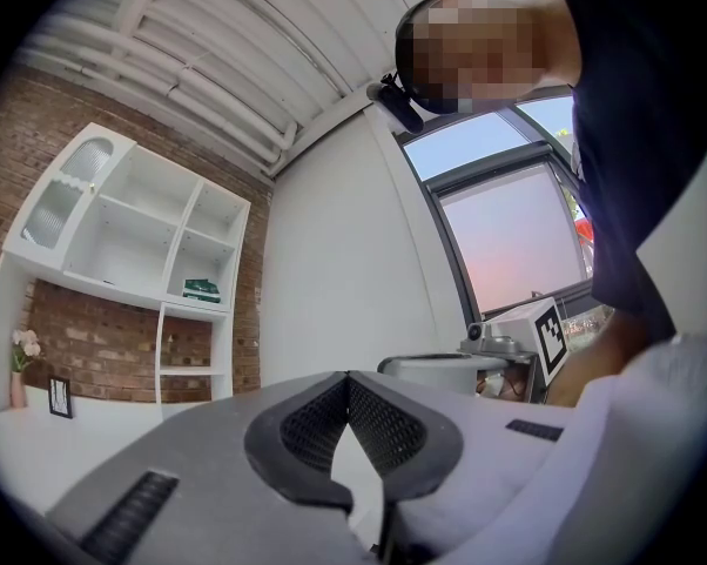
### Which is closest to the camera between the point at x=307, y=261 and the point at x=394, y=187?
the point at x=394, y=187

### Which is closest to the camera between the point at x=278, y=317 and the point at x=269, y=145?
the point at x=278, y=317

### Which is closest to the camera between the point at x=208, y=221 and the point at x=365, y=340?
the point at x=365, y=340

### Distance, the point at x=269, y=145 to the point at x=362, y=141? No need to be exact. Write numbers in words.
eighty-seven centimetres

### Looking at this photo, what's the depth of the point at x=362, y=141? No need to be exact. Write numbers in words.
one hundred three centimetres

